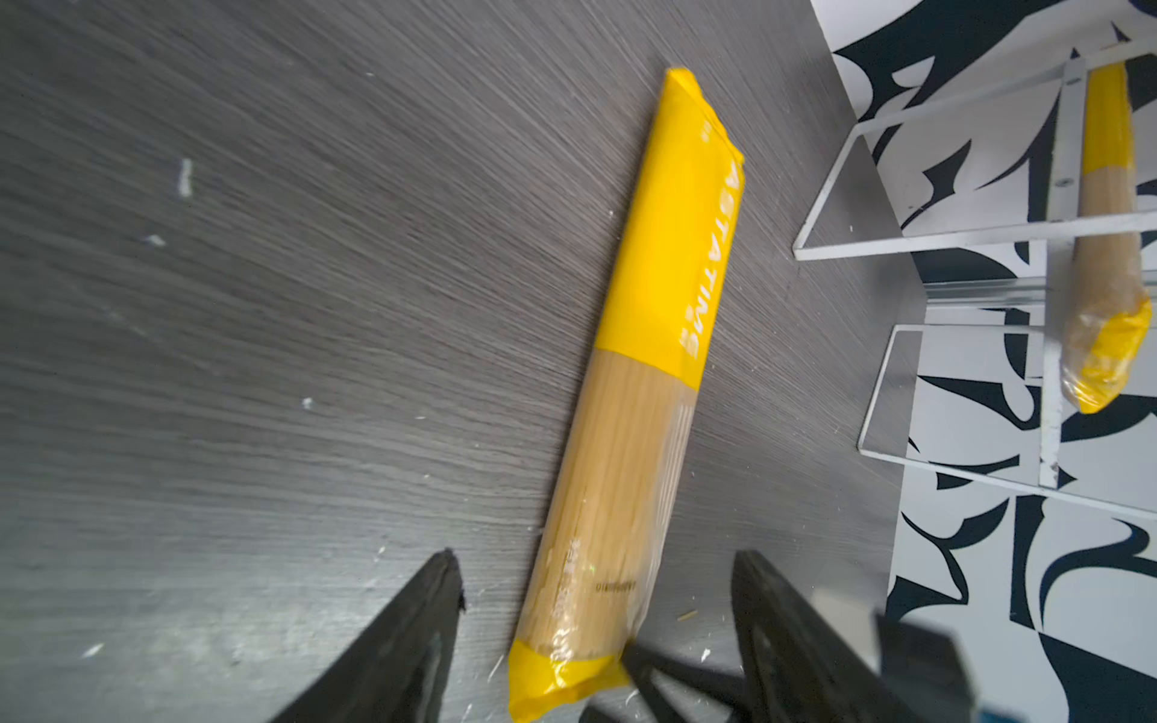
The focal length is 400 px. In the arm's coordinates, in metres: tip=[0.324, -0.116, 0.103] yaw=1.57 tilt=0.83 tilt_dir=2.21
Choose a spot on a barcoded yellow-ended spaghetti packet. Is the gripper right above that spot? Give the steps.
Barcoded yellow-ended spaghetti packet: at (657, 325)
Where the gripper would land: (440, 479)
Offset right in the picture ≈ 0.099 m
Offset up in the picture ≈ 0.059 m
Picture right, in the arm's axes = (cos(yaw), sin(yaw)) = (cos(1.57), sin(1.57)) = (0.001, 1.000)
Picture up, in the arm's axes = (-sin(yaw), cos(yaw)) = (-1.000, 0.001)
Move = offset right * picture right + offset up * picture up = 0.099 * (0.001, 1.000) + 0.059 * (-1.000, 0.001) = (-0.059, 0.099) m
New position = tip + move = (0.324, -0.116) + (-0.059, 0.099) = (0.265, -0.017) m
Distance to move = sqrt((-0.059)^2 + 0.099^2) = 0.115 m
Lined up (within 0.02 m)? 0.115 >= 0.02, so no
